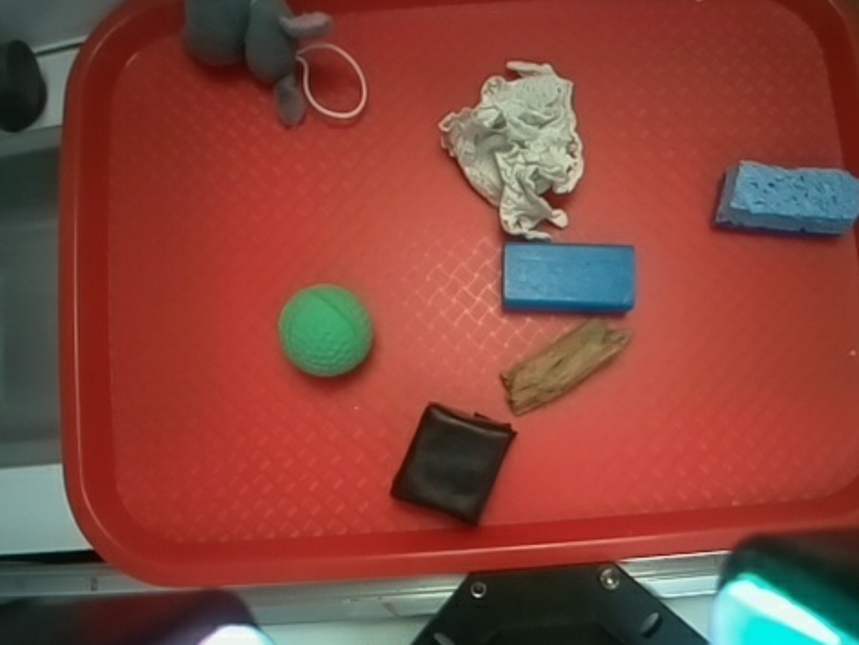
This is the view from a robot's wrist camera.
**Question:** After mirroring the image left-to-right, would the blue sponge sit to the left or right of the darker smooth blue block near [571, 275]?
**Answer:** Left

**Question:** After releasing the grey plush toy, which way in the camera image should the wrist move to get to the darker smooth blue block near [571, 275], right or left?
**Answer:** Right

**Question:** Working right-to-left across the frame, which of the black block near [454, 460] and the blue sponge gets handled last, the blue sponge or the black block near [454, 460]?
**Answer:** The black block

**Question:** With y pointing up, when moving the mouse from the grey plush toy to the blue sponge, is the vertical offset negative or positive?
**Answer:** Negative

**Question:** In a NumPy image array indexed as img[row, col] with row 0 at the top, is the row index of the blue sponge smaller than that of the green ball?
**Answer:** Yes

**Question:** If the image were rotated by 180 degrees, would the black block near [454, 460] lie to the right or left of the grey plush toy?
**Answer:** Left

